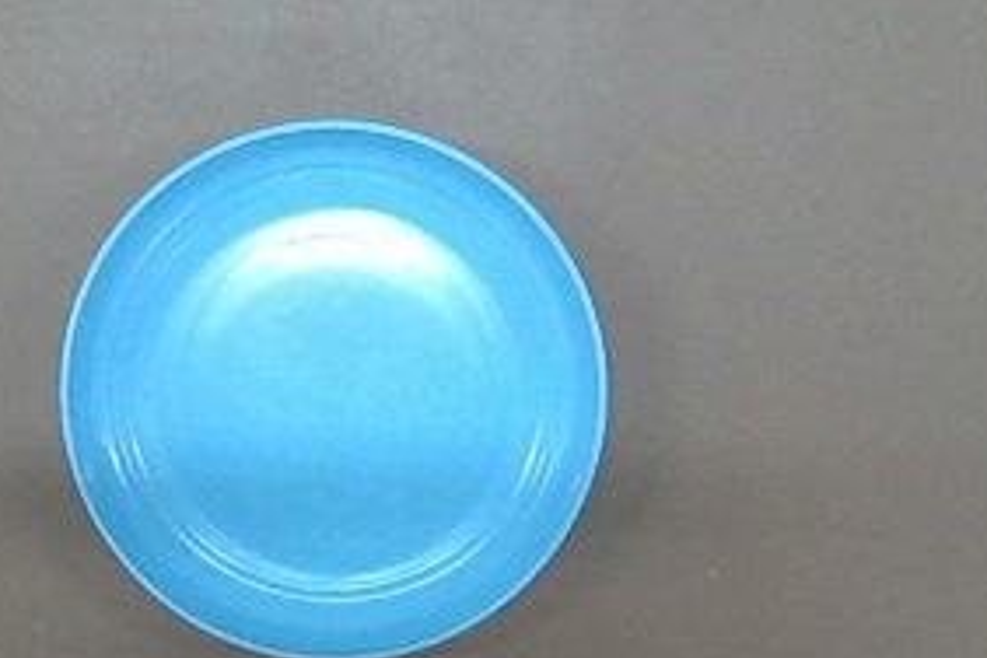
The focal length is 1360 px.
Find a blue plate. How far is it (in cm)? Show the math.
Pixel: (334, 351)
Edge pixels: (64, 392), (607, 392)
Size in the image = 607 − 64 = 543 px
Real size ≈ 19.6 cm
Distance = focal length × real size / size in the image = 1360 × 19.6 / 543 = 49.1 cm
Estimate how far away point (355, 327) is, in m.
0.51
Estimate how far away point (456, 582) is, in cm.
51.2
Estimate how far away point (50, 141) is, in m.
0.49
